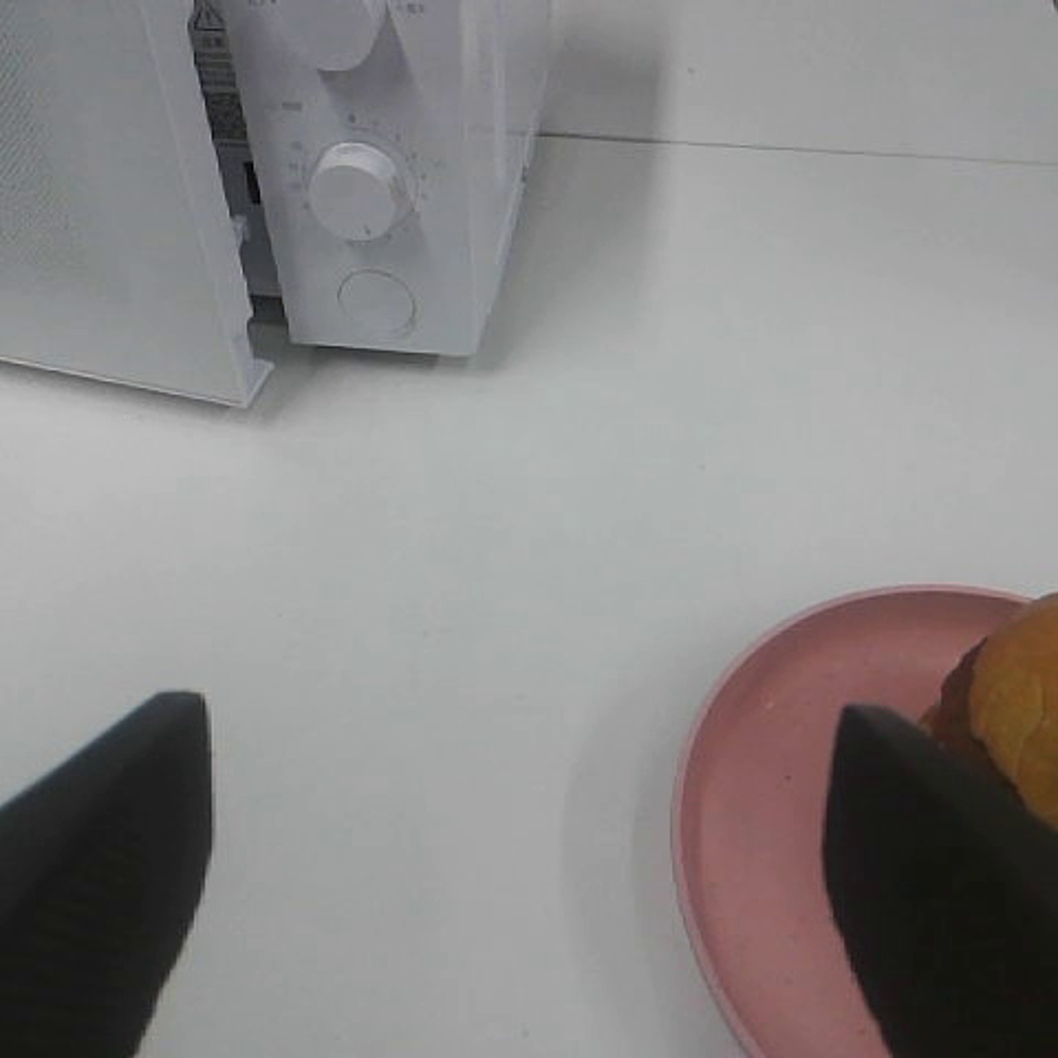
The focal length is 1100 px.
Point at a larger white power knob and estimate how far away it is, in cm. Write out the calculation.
Location: (360, 199)
Edges: (321, 157), (391, 227)
Apparent size = sqrt((391 - 321)**2 + (227 - 157)**2) = 99 px
Physical size ~ 3.9 cm
Depth = focal length * physical size / apparent size = 1100 * 3.9 / 99 = 43.3 cm
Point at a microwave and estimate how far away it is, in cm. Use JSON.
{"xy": [76, 186], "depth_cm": 43.0}
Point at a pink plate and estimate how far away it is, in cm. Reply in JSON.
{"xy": [752, 783], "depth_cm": 36.8}
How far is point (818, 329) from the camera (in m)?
0.551
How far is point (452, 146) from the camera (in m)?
0.449
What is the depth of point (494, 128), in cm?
51.1
